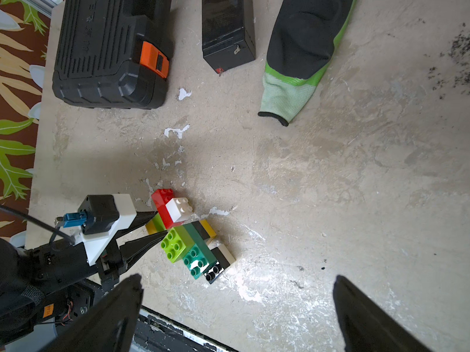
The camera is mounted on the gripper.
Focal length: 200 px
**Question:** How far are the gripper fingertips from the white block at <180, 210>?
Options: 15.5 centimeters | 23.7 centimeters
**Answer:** 23.7 centimeters

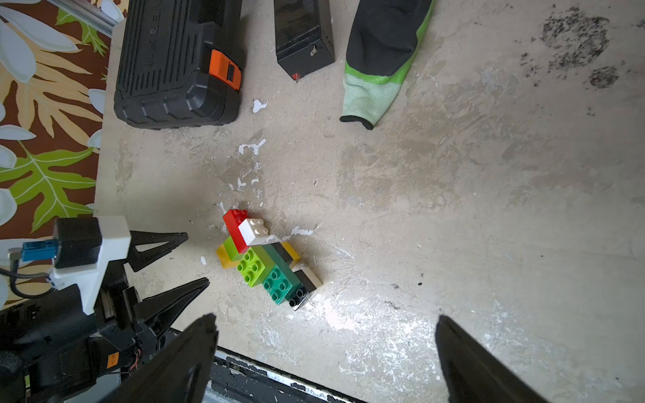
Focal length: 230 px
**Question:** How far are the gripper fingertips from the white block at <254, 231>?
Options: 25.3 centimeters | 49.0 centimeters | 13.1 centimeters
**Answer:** 25.3 centimeters

